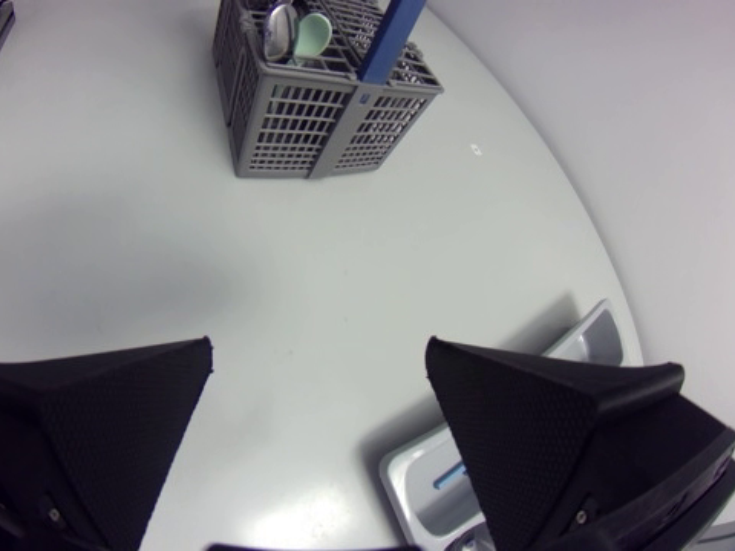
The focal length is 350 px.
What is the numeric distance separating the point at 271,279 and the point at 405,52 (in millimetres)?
216

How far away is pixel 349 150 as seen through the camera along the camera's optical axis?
0.920 ft

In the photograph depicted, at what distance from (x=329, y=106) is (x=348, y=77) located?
0.029m

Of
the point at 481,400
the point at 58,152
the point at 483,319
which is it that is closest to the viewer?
the point at 481,400

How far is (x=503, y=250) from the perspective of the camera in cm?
39.0

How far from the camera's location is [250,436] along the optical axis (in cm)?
20.5

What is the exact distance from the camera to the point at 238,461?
19.5 cm

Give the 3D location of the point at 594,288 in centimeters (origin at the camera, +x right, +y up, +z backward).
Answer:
(37.2, -2.6, -47.9)

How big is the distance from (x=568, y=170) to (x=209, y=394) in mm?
697

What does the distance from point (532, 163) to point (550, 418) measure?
0.574m

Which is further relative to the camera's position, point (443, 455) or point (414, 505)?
point (443, 455)

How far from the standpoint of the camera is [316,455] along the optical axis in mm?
219

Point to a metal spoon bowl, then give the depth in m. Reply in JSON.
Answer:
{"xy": [279, 29], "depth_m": 0.164}

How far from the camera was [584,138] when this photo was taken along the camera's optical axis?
53.7cm

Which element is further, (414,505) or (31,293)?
(414,505)

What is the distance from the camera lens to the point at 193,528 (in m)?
0.162

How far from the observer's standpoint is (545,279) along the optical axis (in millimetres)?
414

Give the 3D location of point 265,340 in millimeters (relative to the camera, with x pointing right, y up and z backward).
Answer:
(-71, -46, -234)
